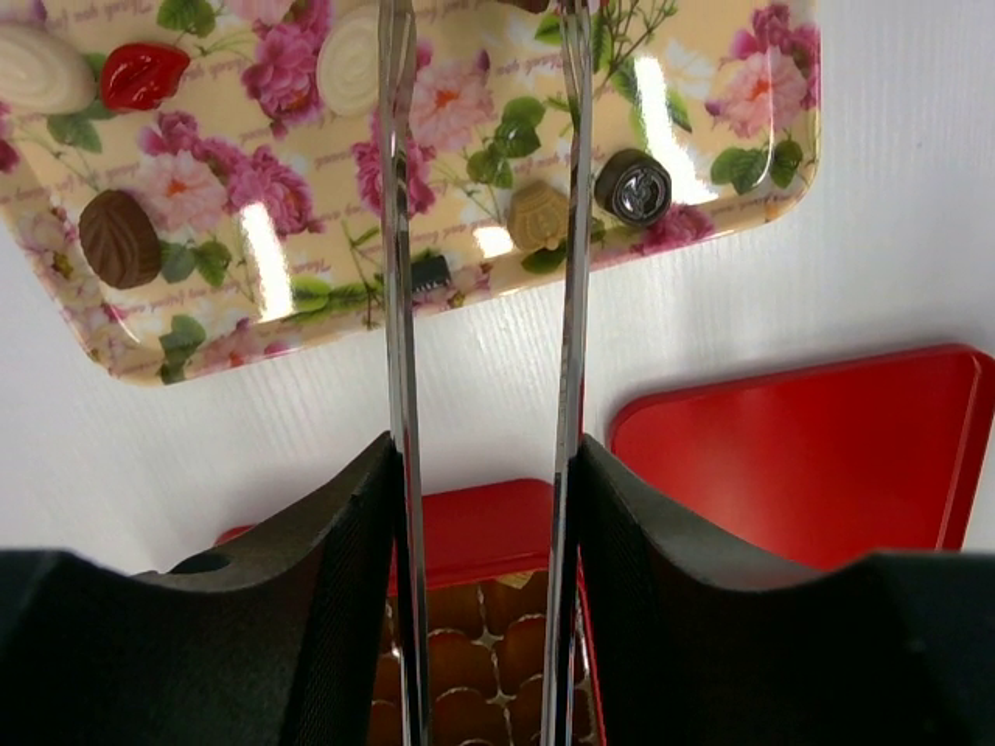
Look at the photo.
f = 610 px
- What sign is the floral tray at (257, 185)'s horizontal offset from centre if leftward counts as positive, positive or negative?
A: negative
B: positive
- B
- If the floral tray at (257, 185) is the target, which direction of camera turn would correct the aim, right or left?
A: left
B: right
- A
